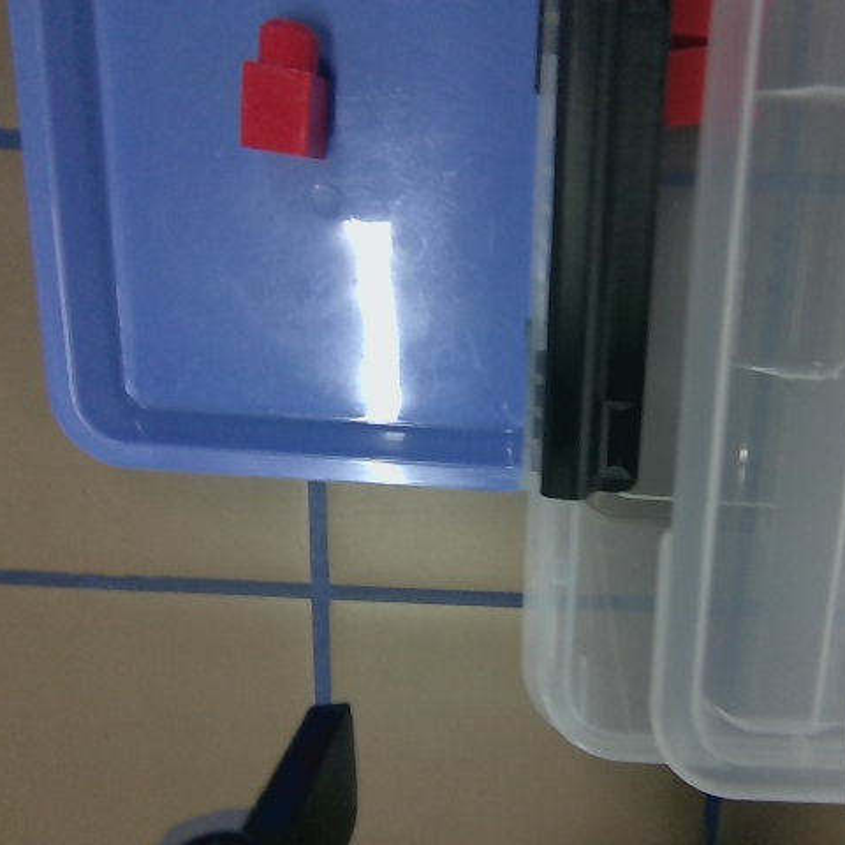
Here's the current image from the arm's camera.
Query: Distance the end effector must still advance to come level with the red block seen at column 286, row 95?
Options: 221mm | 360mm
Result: 221mm
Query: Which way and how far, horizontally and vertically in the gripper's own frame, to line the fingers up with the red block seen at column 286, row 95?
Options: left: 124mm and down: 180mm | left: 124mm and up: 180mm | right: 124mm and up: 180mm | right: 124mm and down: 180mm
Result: left: 124mm and up: 180mm
